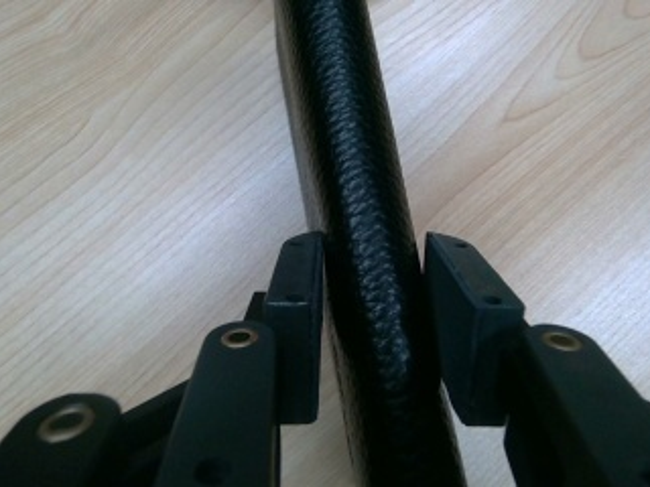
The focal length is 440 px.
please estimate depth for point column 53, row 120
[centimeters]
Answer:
20.7 cm
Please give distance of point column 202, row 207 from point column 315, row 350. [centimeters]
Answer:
12.8 cm
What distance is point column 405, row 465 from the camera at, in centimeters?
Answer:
8.5 cm
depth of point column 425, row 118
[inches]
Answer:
7.6 in
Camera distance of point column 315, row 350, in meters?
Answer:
0.080 m
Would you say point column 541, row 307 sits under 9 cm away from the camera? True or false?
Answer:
false
